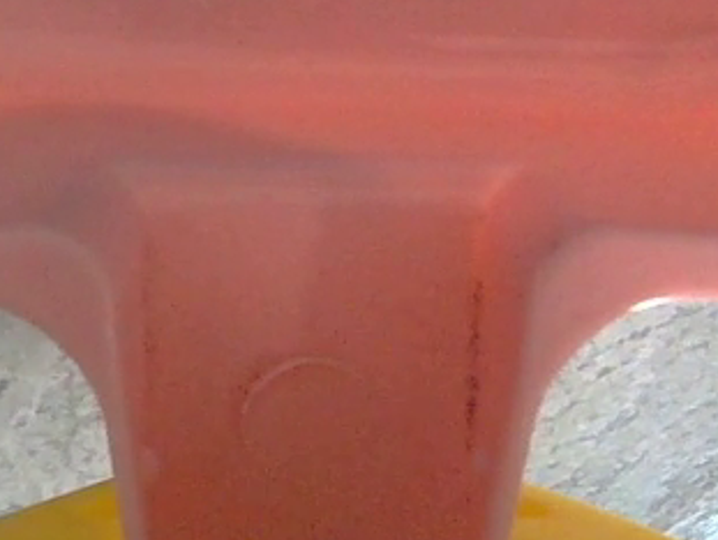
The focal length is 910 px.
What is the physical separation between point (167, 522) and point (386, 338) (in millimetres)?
19

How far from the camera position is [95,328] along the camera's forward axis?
2.17 inches

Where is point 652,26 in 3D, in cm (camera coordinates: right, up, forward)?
(2.5, 2.1, 7.7)

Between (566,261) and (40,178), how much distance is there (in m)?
0.035

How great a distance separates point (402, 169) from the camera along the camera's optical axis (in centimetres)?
6.0

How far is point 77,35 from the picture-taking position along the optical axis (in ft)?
0.238

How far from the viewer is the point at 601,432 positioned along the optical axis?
0.473 feet

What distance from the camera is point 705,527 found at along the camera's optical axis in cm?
16.5

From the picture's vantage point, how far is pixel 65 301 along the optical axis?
5.5cm

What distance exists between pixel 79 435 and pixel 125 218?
0.246ft

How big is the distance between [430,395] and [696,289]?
18 millimetres

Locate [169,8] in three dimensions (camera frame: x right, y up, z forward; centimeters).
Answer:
(-1.6, 2.2, 7.4)

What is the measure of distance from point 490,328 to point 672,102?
28 mm

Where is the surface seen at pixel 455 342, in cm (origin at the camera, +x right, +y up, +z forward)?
(0.6, -0.4, 5.9)

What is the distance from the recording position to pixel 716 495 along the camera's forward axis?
16.0 cm

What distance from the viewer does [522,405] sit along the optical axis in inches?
2.34

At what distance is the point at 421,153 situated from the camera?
0.063m
